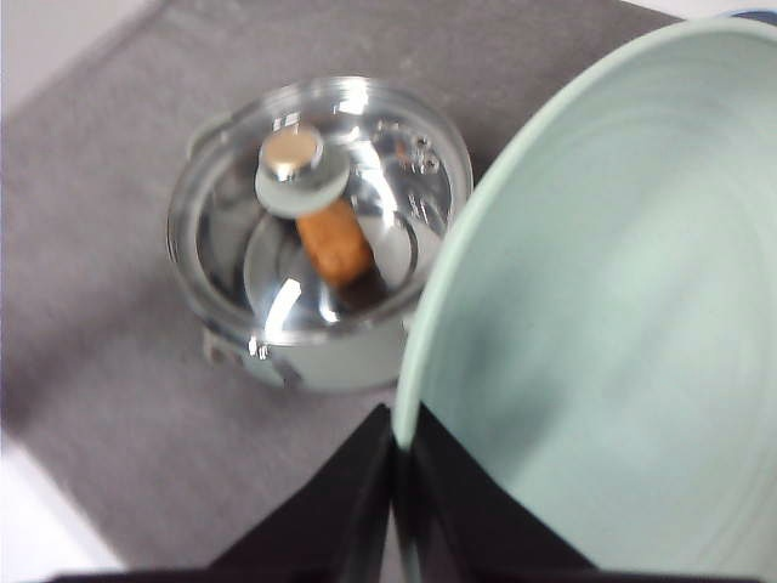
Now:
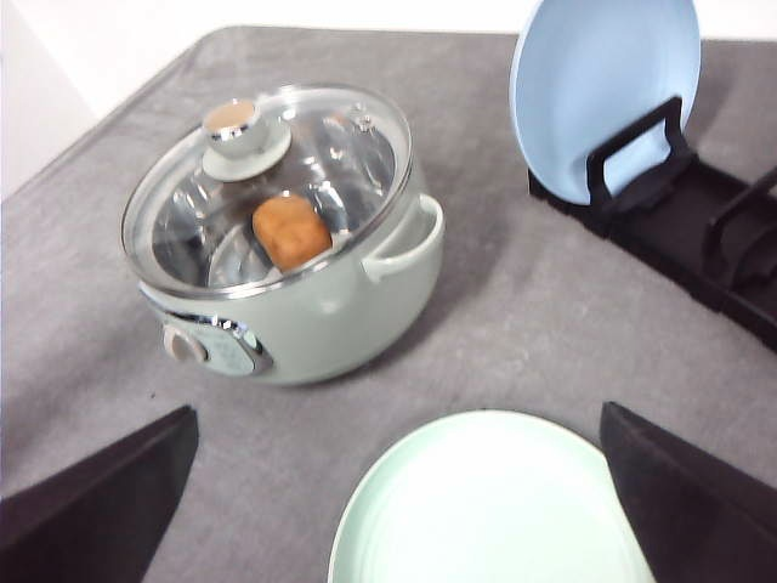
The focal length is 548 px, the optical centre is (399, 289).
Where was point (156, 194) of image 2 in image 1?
[202, 179]
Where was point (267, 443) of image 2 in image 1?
[286, 436]
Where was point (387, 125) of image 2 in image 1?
[449, 158]
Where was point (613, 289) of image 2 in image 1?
hidden
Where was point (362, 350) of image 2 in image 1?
[386, 376]
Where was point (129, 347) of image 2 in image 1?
[162, 302]
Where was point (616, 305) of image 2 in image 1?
hidden
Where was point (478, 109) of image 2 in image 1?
[545, 97]
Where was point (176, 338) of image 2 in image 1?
[215, 348]
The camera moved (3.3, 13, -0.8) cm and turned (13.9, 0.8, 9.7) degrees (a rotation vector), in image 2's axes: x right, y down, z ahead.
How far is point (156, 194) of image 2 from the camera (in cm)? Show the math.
Match in image 1: (202, 179)
Lens distortion: small
Corrected for the turn = (202, 179) rotated by (-13.9, -0.8, -9.7) degrees = (191, 348)
Shift in y = 348 − 194 = 154 px
Pixels from centre = 348 − 289 = 59 px
Depth = (focal length × move down − pixels from centre × move ahead) / shift = (548 × 13 − 59 × (-0.8)) / 154 = (7124 − (-47.2)) / 154 = 7171.2 / 154 = 46.6 cm
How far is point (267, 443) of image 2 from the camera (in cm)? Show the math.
Match in image 1: (286, 436)
Lens distortion: small
Corrected for the turn = (286, 436) rotated by (-13.9, -0.8, -9.7) degrees = (307, 612)
Shift in y = 612 − 443 = 169 px
Pixels from centre = 612 − 289 = 323 px
Depth = (focal length × move down − pixels from centre × move ahead) / shift = (548 × 13 − 323 × (-0.8)) / 169 = (7124 − (-258.4)) / 169 = 7382.4 / 169 = 43.7 cm
